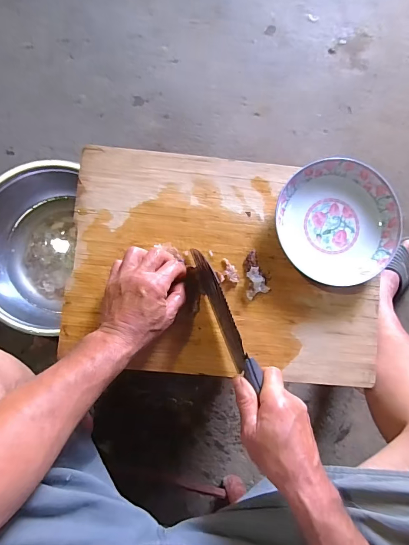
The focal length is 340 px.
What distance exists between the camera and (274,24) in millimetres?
854

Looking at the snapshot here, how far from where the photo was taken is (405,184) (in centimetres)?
85.5

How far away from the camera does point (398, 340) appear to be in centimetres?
57.5

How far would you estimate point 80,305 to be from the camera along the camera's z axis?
1.544 feet

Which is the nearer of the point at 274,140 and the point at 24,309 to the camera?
the point at 24,309

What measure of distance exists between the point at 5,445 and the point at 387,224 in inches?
20.48

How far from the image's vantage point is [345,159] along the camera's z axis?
0.483 m

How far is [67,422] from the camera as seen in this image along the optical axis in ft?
1.048

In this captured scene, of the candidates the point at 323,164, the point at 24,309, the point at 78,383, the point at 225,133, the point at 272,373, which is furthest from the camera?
the point at 225,133

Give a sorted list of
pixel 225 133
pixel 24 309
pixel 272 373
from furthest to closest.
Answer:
1. pixel 225 133
2. pixel 24 309
3. pixel 272 373

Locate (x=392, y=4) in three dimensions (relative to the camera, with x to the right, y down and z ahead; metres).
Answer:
(0.483, -0.685, 0.902)

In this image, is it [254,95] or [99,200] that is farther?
[254,95]

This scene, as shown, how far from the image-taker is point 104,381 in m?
0.354

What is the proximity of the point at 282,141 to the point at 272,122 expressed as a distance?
50 mm

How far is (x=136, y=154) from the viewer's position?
1.632 ft

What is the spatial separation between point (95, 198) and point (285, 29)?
70.7cm

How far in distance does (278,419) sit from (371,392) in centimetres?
25.8

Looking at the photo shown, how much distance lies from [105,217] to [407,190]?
74.9 cm

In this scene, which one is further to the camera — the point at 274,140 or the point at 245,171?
the point at 274,140

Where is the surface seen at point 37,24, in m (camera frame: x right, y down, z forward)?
(-0.379, -0.563, 0.799)

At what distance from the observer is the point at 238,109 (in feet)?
2.718

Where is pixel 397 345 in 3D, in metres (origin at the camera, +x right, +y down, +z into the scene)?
(0.320, 0.122, 0.562)

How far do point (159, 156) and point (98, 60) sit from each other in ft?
1.562
